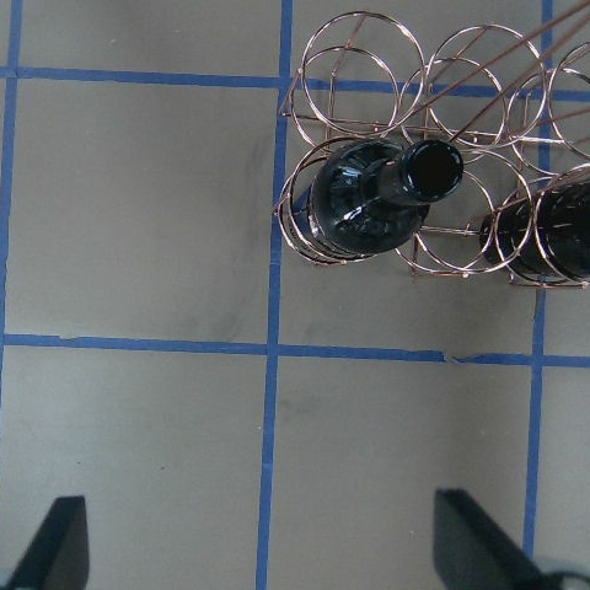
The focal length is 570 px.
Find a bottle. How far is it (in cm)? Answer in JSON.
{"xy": [374, 191], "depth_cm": 30.6}
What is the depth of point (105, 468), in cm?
50.6
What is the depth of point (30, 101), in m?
0.507
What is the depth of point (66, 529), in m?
0.126
